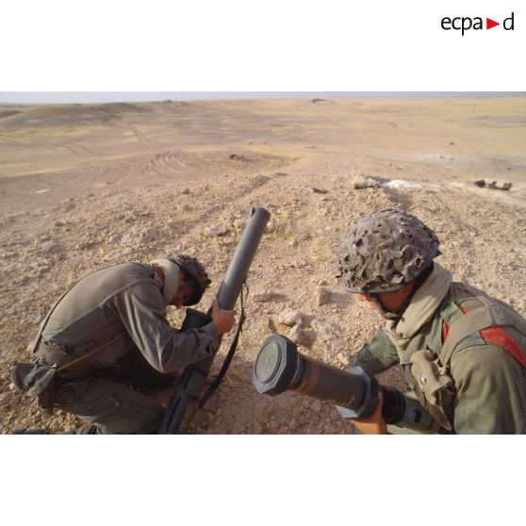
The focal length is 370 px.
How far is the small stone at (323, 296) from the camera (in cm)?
411.7
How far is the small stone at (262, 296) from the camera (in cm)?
414.1
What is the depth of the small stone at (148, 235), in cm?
542.2
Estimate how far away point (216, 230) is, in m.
5.379
